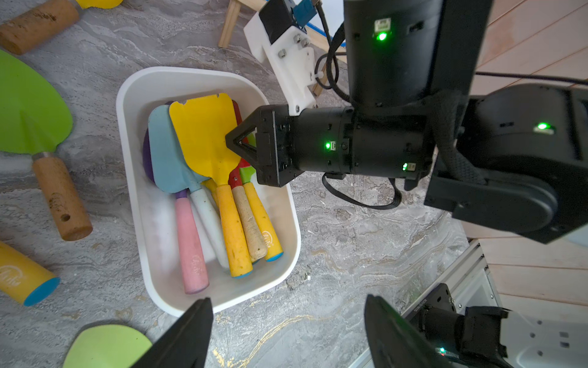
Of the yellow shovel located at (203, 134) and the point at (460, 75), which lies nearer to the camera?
the point at (460, 75)
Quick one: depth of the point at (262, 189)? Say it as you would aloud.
eleven inches
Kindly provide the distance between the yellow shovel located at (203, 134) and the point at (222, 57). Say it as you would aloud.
six inches
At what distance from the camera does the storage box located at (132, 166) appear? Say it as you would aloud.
seven inches
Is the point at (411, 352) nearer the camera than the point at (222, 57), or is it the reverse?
the point at (411, 352)
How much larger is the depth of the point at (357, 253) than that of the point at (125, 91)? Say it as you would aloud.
seven inches
